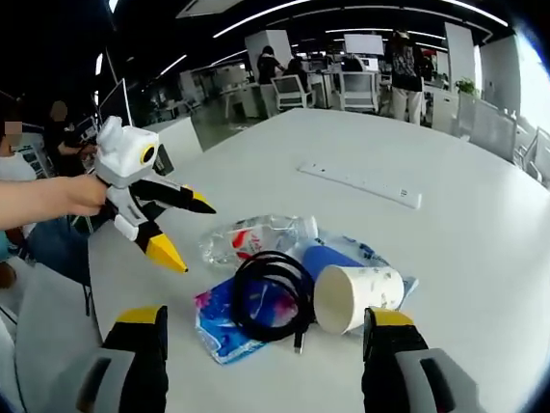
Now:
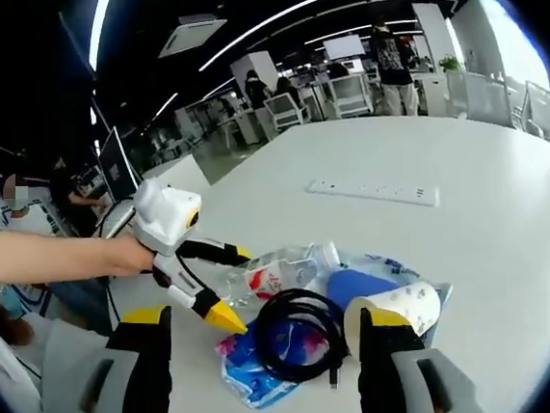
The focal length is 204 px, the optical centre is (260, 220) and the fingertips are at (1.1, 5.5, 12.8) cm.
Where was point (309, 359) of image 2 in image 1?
[278, 321]
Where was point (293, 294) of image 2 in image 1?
[271, 258]
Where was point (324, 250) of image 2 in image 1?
[306, 223]
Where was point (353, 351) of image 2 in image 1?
[322, 321]
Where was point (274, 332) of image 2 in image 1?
[248, 291]
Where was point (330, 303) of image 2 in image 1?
[304, 271]
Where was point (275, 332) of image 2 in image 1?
[250, 291]
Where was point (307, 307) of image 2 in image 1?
[283, 271]
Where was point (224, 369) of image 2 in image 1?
[198, 320]
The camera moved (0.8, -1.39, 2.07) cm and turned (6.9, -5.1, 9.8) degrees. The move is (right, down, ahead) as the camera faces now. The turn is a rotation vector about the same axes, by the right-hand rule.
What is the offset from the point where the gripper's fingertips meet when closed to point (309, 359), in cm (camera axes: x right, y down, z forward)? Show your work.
Match in image 1: (278, 321)
Lens distortion: too large to triangulate
Depth ≈ 18.2 cm
Right of the camera ≈ 5.4 cm
Down from the camera ≈ 15.4 cm
Offset = (right, down, depth) - fingertips = (5.4, 15.4, 18.2) - (1.1, 5.5, 12.8) = (4.3, 9.9, 5.4) cm
Is that point where the fingertips would close? no
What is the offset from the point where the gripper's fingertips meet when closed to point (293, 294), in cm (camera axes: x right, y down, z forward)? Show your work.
Match in image 1: (271, 258)
Lens distortion: too large to triangulate
Depth ≈ 21.5 cm
Right of the camera ≈ 3.6 cm
Down from the camera ≈ 8.3 cm
Offset = (right, down, depth) - fingertips = (3.6, 8.3, 21.5) - (1.1, 5.5, 12.8) = (2.5, 2.8, 8.7) cm
Is that point where the fingertips would close? no
